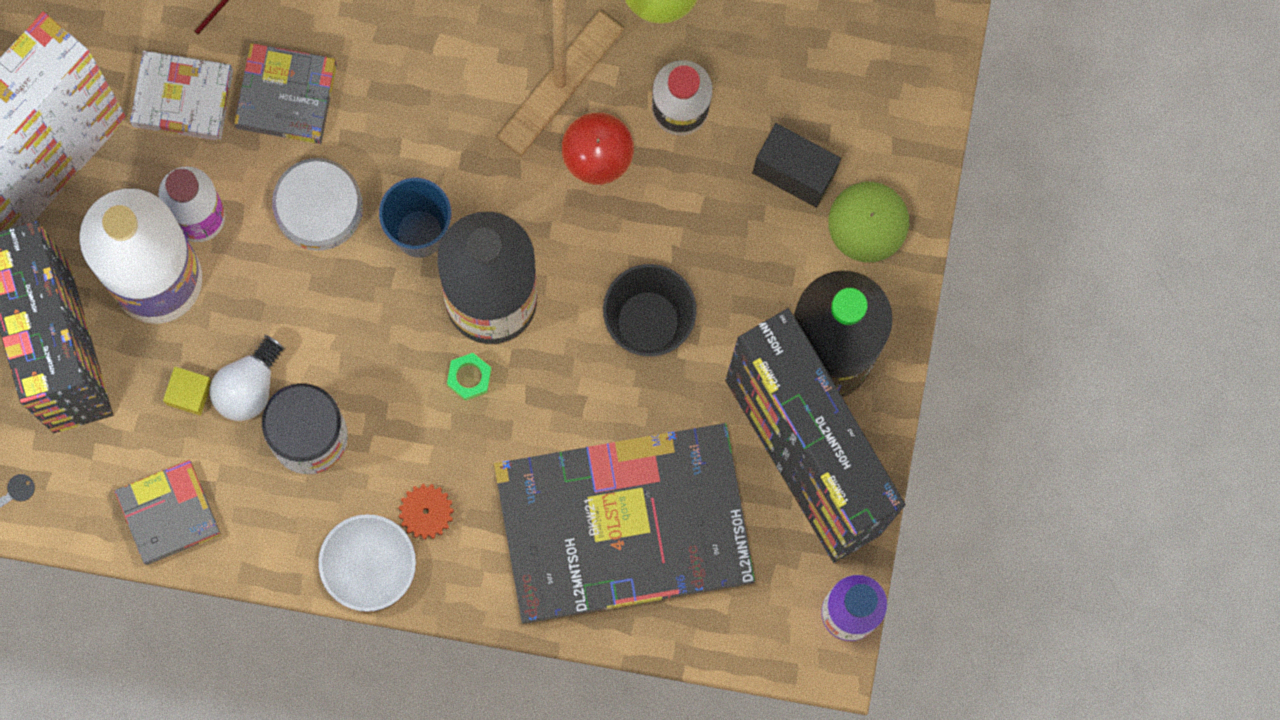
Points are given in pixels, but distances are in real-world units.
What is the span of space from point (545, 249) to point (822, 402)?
0.42m

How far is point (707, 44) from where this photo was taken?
12.438 feet

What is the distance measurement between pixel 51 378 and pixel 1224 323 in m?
1.59

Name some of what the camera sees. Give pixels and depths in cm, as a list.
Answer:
- bottle [141,255]: 348.5 cm
- bowl [367,562]: 371.2 cm

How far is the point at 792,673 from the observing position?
3708mm

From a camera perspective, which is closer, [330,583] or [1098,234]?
[330,583]

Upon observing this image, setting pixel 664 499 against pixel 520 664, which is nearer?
pixel 664 499

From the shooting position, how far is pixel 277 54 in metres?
3.75

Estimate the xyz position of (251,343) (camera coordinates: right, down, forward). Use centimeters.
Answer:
(-37.1, -1.6, 374.3)

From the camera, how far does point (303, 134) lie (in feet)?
12.28

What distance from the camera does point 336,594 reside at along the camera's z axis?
369.1 centimetres

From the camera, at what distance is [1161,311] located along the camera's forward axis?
14.907ft

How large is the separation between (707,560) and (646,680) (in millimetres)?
801

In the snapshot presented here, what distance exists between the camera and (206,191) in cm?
363.2

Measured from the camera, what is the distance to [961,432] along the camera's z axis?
14.829ft

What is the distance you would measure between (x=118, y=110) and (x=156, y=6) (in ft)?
0.42

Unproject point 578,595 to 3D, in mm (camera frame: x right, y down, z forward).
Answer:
(-58, 222, 3688)
